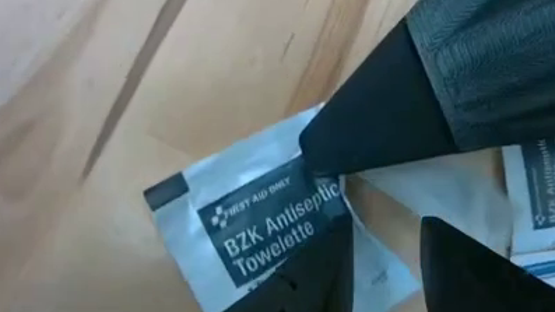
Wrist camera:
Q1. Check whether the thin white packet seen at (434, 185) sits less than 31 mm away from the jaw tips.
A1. nope

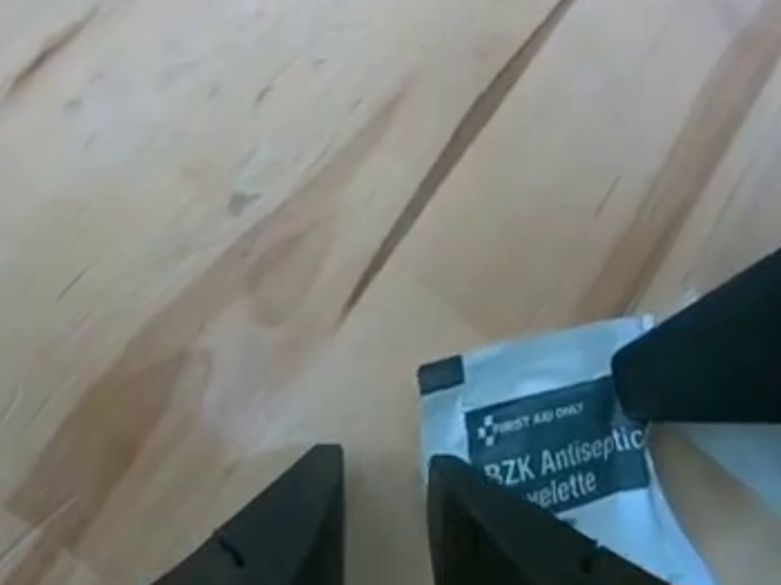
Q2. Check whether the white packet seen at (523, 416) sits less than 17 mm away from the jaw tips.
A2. nope

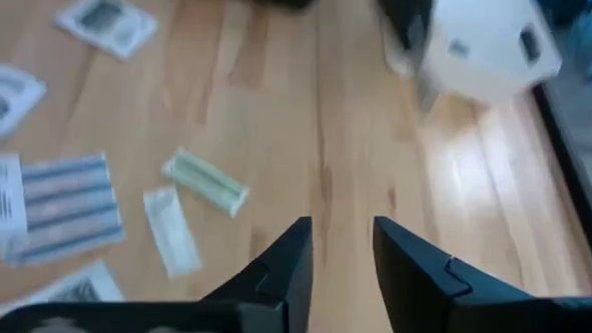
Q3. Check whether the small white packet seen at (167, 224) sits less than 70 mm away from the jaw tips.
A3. nope

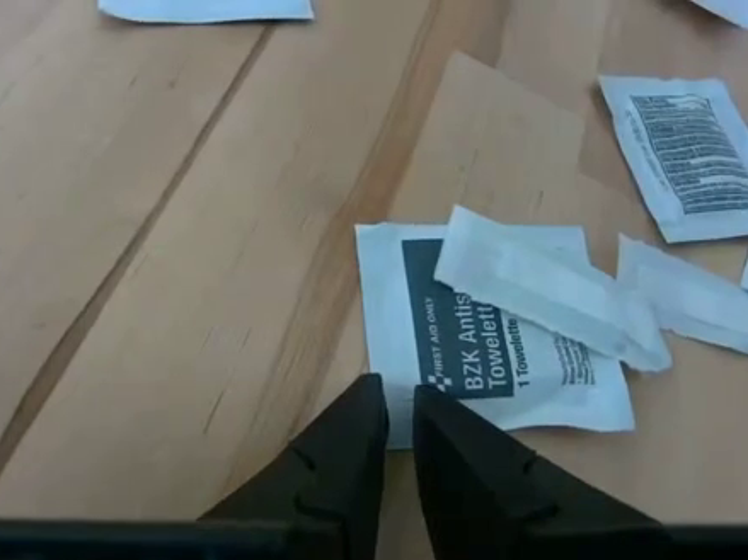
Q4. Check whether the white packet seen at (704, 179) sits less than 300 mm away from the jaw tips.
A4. yep

